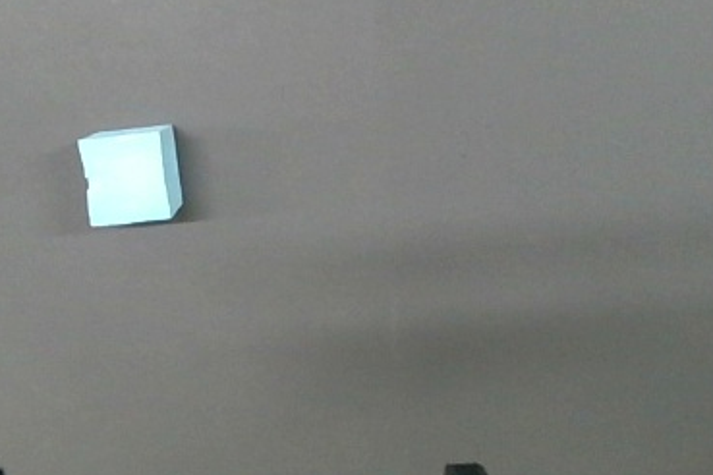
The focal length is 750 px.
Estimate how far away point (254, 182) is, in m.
0.58
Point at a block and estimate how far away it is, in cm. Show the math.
Position in the image: (130, 165)
Edge pixels: (125, 130), (137, 222)
Span in the image = √((137 − 125)² + (222 − 130)²) = 93 px
True span ≈ 6.5 cm
Distance from the camera = focal length × true span ÷ span in the image = 750 × 6.5 ÷ 93 = 52.4 cm
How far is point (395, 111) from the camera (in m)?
0.57
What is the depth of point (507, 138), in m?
0.57
